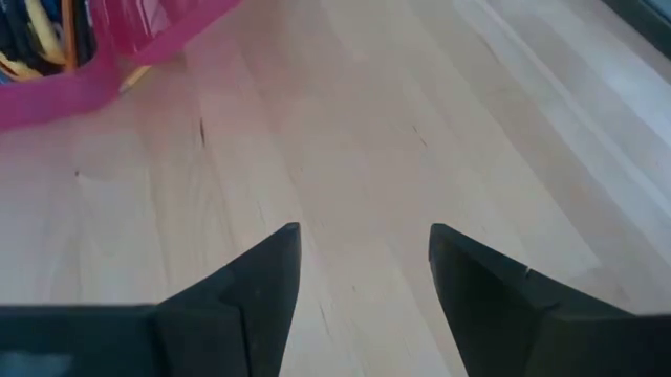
At what distance from the camera does the surface at (220, 238) appear (centimeters)?
Answer:
22.4 cm
How far off is the surface at (401, 244) from whoever took this picture (centimeters)?
Answer:
23.2 cm
Give an estimate of the distance between the surface at (429, 50) and the surface at (368, 327). (in centimeters)
Answer:
26.0 cm
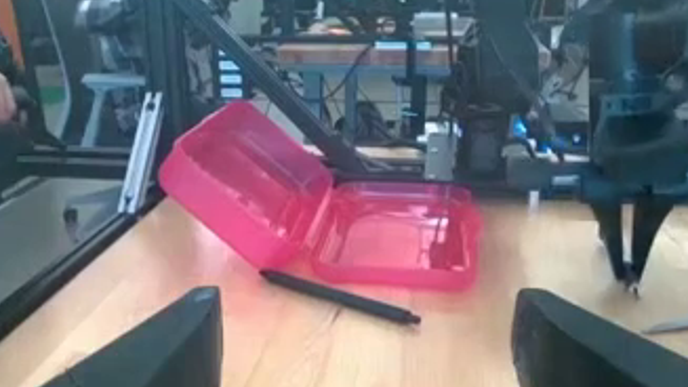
At what distance from the camera does the surface at (552, 177) appear (centimeters)?
Answer:
70.8 cm
How far off is the surface at (112, 148) from whoever took this picture (centimeters)?
Answer:
84.6 cm
Give an estimate of the distance between the surface at (112, 148) and the surface at (47, 165). (in centimeters)
Answer:
8.1 cm
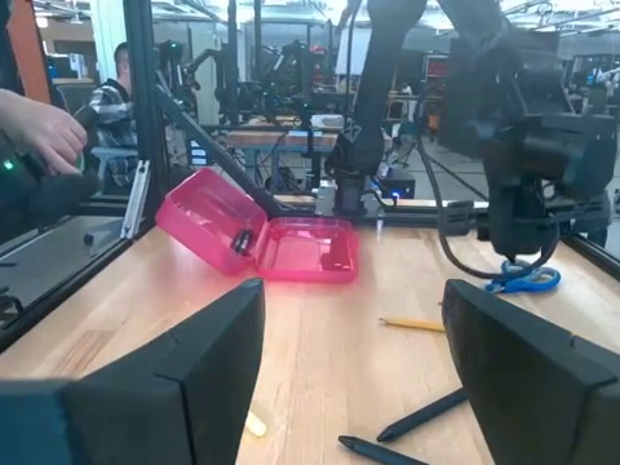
At what distance from the camera does the surface at (65, 341) appear (centimeters)?
Answer:
41.2 cm
How far off is the surface at (567, 437) from whoever took this picture (centimeters)?
Answer:
6.0 cm
Give an estimate of the distance between the surface at (65, 341) and the surface at (344, 433). (in centimeters)
Answer:
28.8 cm
